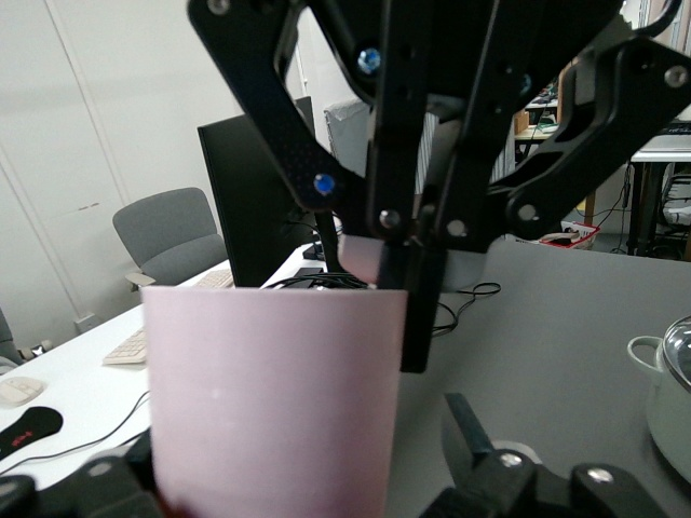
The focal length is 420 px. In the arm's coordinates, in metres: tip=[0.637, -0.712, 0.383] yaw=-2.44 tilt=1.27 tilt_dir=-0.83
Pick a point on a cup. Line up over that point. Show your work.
Cup: pixel (274, 382)
Going straight down, the gripper lands at: (322, 421)
Gap right in the picture ≈ 0.003 m
Gap up in the picture ≈ -0.054 m, after correcting for the viewing angle (in raw pixels, the point is above the landing spot)
Picture right, in the arm's axes = (cos(yaw), sin(yaw)) = (cos(-2.44), sin(-2.44)) = (-0.764, -0.645)
Picture up, in the arm's axes = (-sin(yaw), cos(yaw)) = (0.645, -0.764)
Move = gap right * picture right + gap up * picture up = 0.003 * (-0.764, -0.645) + (-0.054) * (0.645, -0.764) = (-0.037, 0.039) m
Goal = tip + move = (0.637, -0.712) + (-0.037, 0.039) = (0.600, -0.673) m
Distance to move = sqrt((-0.037)^2 + 0.039^2) = 0.054 m
Lined up to begin with (within 0.02 m)? 0.054 >= 0.02, so no
